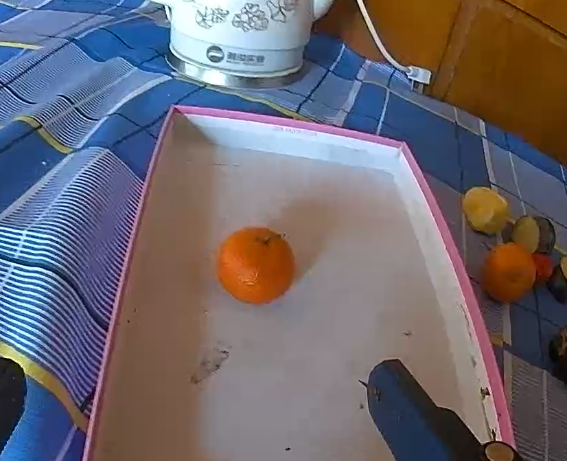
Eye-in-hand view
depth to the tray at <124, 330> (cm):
17.7
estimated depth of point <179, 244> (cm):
23.9
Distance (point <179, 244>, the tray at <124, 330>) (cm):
7.3
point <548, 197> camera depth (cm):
42.7
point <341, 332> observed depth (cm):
22.4
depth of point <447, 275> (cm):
25.3
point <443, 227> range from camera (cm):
26.8
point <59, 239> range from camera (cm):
19.5
